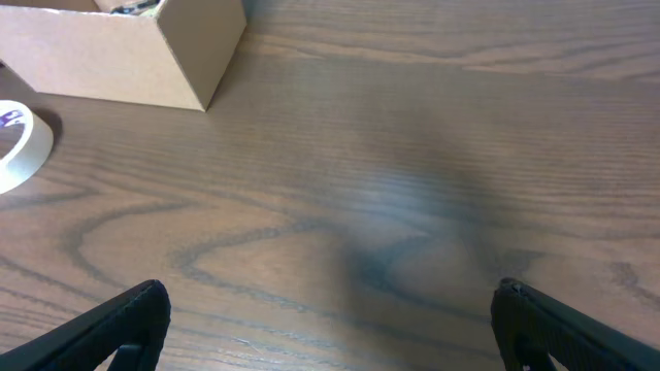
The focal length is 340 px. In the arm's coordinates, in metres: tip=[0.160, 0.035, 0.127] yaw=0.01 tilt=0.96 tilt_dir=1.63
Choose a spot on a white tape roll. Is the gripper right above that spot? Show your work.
White tape roll: at (24, 160)
Where the gripper would land: (341, 348)
Error right in the picture ≈ -0.272 m
Error up in the picture ≈ 0.142 m
Picture right, in the arm's axes = (cos(yaw), sin(yaw)) = (cos(0.01), sin(0.01)) = (1.000, 0.010)
Picture up, in the arm's axes = (-sin(yaw), cos(yaw)) = (-0.010, 1.000)
Move = error right × picture right + error up × picture up = -0.272 × (1.000, 0.010) + 0.142 × (-0.010, 1.000) = (-0.273, 0.139) m
Goal = tip + move = (0.160, 0.035) + (-0.273, 0.139) = (-0.113, 0.174) m
Distance to move = √((-0.273)² + 0.139²) = 0.306 m
Lined up (within 0.02 m)? 0.306 ≥ 0.02, so no
